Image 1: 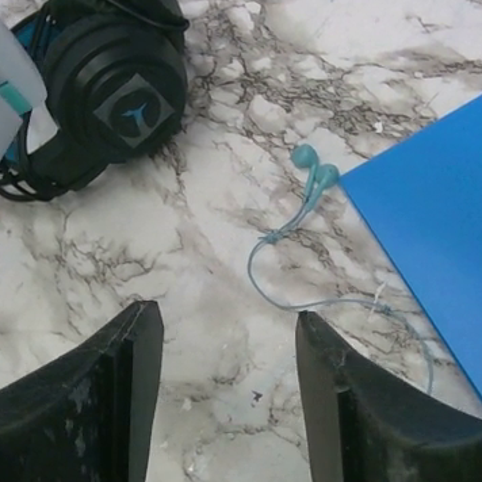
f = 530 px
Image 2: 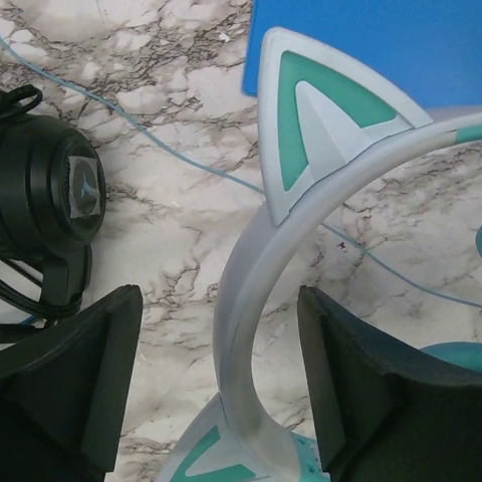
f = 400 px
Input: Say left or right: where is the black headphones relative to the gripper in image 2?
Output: left
